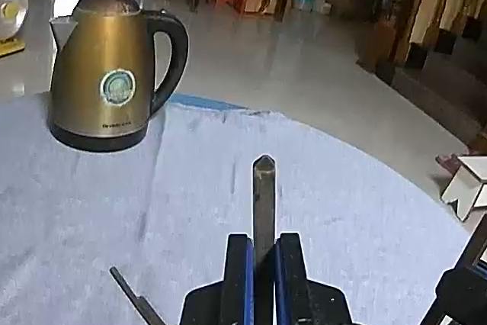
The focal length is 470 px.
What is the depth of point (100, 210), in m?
0.54
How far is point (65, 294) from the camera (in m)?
0.41
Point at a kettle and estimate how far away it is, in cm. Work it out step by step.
Position in the image: (105, 97)
Edge pixels: (58, 139), (142, 9)
Span in the image = √((142 − 58)² + (139 − 9)²) = 155 px
Actual span ≈ 22.3 cm
Depth = focal length × actual span ÷ span in the image = 470 × 22.3 ÷ 155 = 67.6 cm
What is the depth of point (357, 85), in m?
3.11
